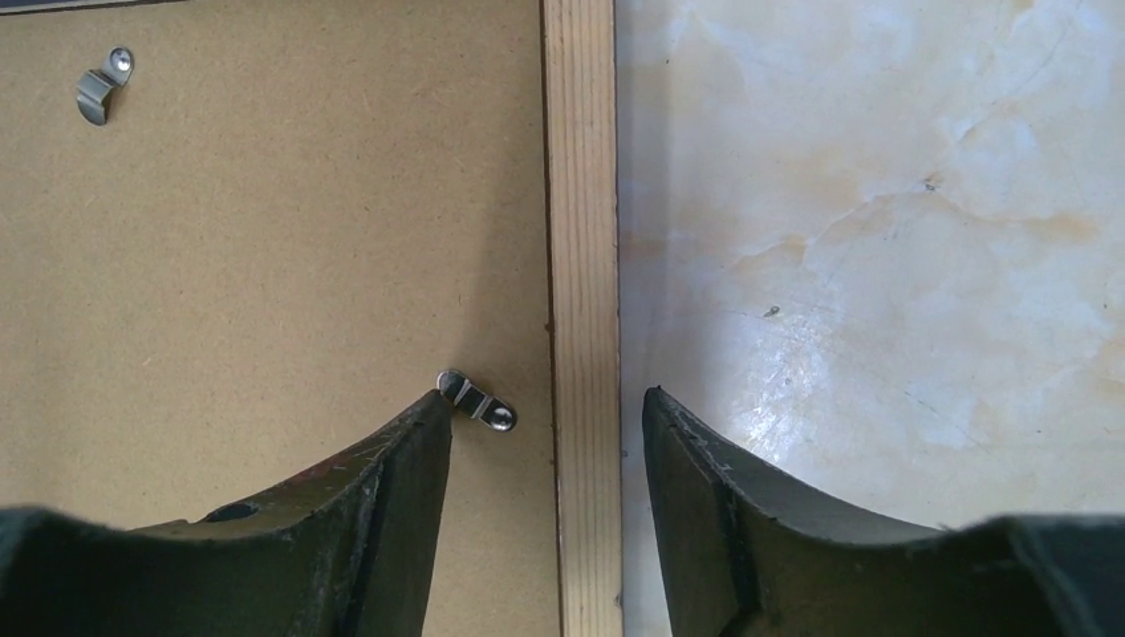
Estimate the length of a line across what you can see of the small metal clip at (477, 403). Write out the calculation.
Actual span: about 2.4 cm
Edge pixels: (438, 376), (512, 427)
Span in the image = sqrt((512 - 438)^2 + (427 - 376)^2) = 90 px
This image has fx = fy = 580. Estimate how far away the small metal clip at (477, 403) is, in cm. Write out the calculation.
Depth = focal length * actual span / span in the image = 580 * 2.4 / 90 = 15.5 cm
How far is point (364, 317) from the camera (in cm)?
15.6
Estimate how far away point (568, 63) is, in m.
0.14
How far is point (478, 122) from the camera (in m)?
0.14
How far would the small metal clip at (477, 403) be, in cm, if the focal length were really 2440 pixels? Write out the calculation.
Depth = focal length * actual span / span in the image = 2440 * 2.4 / 90 = 65.1 cm
